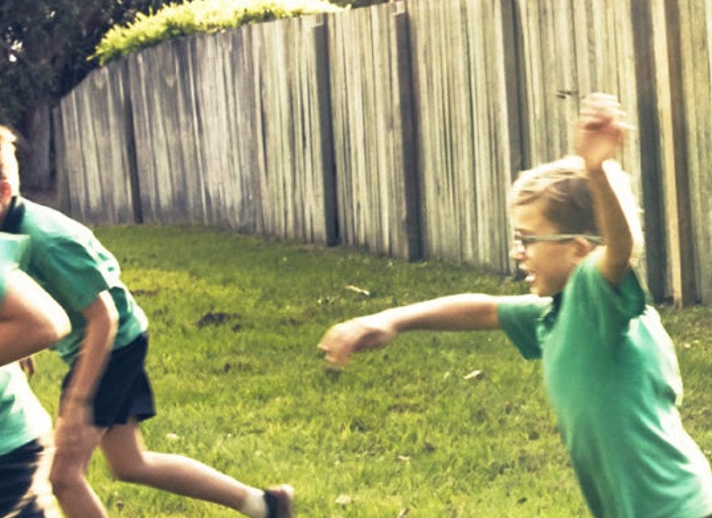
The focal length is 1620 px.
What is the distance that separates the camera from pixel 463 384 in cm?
816

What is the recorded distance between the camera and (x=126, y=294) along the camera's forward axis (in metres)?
5.23

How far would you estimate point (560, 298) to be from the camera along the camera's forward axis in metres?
3.55

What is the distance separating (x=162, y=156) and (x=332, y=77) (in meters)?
5.13

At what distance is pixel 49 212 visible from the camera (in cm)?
498

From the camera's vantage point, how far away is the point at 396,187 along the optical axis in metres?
12.5

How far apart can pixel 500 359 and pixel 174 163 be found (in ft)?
31.4

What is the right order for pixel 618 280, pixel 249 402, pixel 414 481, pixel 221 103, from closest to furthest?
pixel 618 280, pixel 414 481, pixel 249 402, pixel 221 103

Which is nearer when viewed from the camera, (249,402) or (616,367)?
(616,367)

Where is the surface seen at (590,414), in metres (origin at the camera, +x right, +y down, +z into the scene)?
(0.48, 0.32, 3.37)

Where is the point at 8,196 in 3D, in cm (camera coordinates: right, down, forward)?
(-103, -19, 477)

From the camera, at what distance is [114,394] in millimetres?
5175

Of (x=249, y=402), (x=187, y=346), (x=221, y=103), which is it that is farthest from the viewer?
(x=221, y=103)

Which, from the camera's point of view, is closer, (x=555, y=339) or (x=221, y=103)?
(x=555, y=339)

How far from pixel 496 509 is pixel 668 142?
388 centimetres

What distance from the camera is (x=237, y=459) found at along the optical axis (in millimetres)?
7021

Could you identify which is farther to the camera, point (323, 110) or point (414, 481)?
point (323, 110)

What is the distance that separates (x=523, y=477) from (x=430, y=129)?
586 centimetres

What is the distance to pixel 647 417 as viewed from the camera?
11.1 feet

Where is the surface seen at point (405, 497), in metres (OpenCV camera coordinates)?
(0.19, 0.91, 6.18)

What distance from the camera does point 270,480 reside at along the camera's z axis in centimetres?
663

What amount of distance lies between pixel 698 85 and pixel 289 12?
27.8 ft

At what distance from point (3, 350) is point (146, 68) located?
15.4 metres
